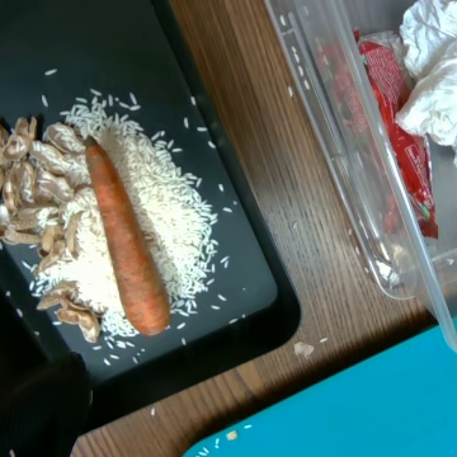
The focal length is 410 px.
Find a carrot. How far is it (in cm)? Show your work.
Position in the image: (142, 292)
Opposite edges: (90, 137), (156, 333)
Span in the image = sqrt((156 - 90)**2 + (333 - 137)**2) = 207 px
Real span ~ 12.8 cm
Distance = focal length * real span / span in the image = 410 * 12.8 / 207 = 25.4 cm
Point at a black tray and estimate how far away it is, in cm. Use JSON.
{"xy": [114, 50], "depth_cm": 24.5}
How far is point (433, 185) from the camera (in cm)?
29.5
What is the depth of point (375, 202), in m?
0.287
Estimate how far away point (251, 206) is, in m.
0.278
